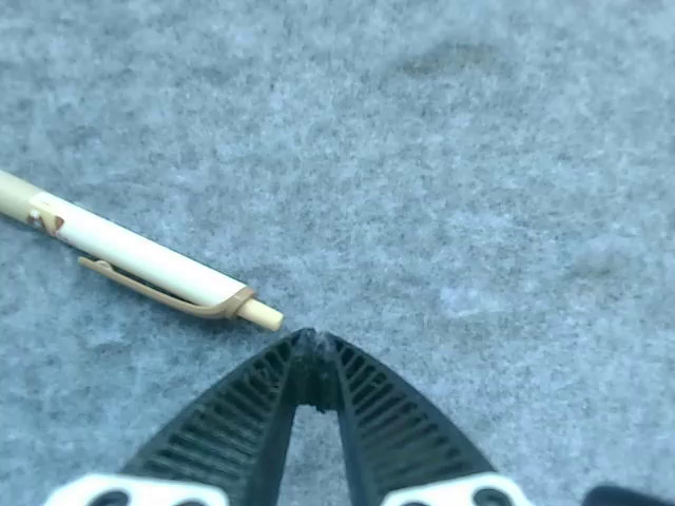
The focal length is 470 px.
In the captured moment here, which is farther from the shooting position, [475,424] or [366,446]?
[475,424]

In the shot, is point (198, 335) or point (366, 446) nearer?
point (366, 446)

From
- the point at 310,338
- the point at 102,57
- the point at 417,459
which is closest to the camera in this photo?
the point at 417,459

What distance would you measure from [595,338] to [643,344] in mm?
13

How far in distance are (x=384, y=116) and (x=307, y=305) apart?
0.06 metres

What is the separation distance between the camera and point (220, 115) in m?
0.14

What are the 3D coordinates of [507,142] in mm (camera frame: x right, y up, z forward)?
(47, 33, 142)

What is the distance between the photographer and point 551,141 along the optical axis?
5.59 inches

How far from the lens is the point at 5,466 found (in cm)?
13.0

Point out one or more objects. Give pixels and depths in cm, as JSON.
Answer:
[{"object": "pen", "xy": [149, 265], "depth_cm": 13.1}]

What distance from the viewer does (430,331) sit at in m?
0.14

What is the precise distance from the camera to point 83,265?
0.13 m

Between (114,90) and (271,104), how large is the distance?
0.05 meters

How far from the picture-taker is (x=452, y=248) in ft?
0.45

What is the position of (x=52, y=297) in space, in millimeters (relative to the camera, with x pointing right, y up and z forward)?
(-85, -13, 137)

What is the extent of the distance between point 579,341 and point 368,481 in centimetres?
8.3

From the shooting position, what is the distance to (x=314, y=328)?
13.5 centimetres

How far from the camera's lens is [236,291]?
12.9 centimetres
